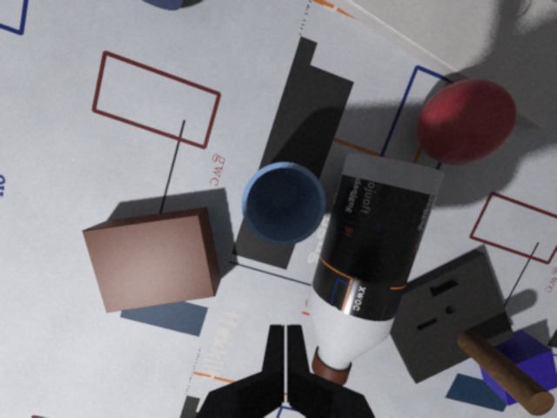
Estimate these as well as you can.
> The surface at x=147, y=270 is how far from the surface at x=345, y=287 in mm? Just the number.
141
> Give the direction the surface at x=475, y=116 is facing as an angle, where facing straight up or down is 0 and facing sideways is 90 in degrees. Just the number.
23
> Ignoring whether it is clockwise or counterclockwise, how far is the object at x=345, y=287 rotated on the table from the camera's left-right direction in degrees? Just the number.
77
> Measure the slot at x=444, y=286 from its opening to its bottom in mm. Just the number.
9
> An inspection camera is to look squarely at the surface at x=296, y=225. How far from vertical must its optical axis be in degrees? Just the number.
86
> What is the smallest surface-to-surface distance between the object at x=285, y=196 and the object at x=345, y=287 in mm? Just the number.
18
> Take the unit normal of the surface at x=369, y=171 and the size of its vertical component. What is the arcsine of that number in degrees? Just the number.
42
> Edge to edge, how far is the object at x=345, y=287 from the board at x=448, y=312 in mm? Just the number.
10
